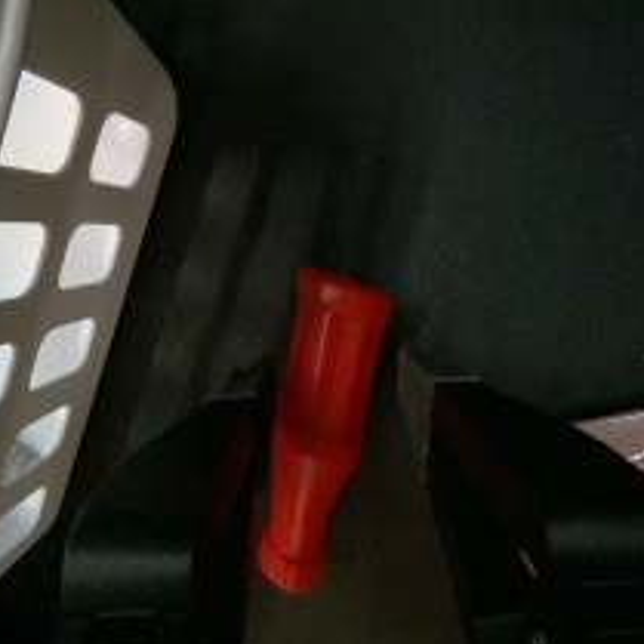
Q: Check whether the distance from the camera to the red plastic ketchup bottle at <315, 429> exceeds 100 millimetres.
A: yes
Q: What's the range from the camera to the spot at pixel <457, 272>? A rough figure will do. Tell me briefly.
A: Looks like 147 millimetres.
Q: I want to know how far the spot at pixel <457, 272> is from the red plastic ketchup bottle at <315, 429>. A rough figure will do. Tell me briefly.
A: Looks like 57 millimetres.
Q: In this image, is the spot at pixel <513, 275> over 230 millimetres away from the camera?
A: no
